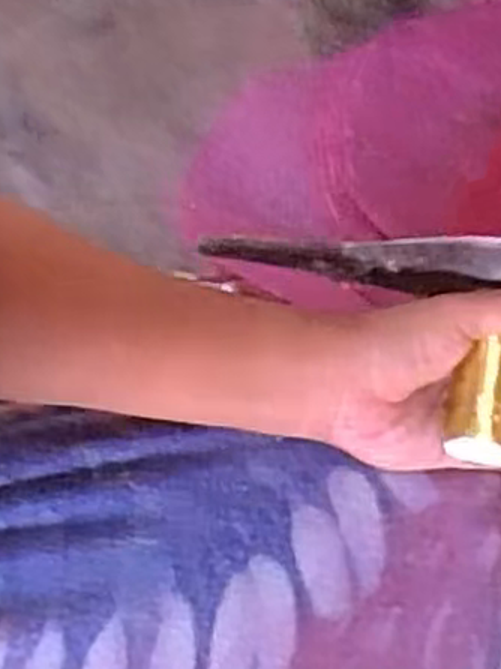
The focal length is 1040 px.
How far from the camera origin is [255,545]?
1.584 feet

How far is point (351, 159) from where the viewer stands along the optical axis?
2.596ft

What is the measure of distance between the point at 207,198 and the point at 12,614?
41.2 centimetres

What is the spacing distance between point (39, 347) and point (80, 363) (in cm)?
2.0

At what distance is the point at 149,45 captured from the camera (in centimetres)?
81.8

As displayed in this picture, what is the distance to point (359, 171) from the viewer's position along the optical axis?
0.788m

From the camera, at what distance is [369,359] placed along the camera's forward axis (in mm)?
490

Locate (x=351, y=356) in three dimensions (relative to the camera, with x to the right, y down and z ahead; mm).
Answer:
(46, 9, 487)

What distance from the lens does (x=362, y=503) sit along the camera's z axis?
502 millimetres

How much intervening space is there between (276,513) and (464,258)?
0.149 metres

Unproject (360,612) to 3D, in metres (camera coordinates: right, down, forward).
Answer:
(0.047, 0.118, 0.484)

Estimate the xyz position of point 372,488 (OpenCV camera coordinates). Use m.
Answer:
(0.056, 0.070, 0.509)

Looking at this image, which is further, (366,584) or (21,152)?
(21,152)

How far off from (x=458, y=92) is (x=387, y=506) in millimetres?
434

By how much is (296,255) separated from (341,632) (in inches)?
7.30

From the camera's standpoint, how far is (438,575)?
0.501 m

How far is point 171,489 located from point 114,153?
36.6cm

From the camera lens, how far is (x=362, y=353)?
19.25 inches

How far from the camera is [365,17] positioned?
0.859 metres
